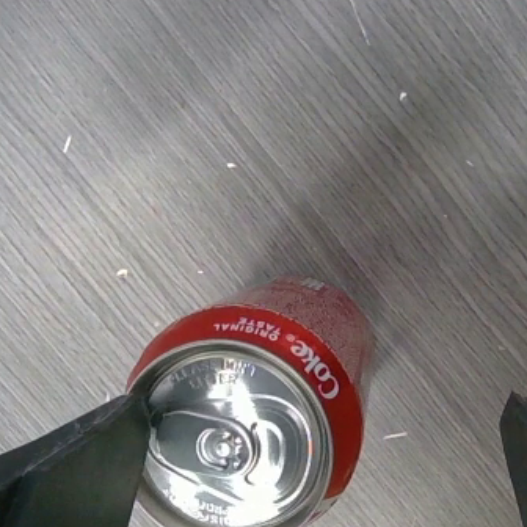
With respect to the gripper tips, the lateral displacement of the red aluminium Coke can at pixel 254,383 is 1.6 cm to the left.
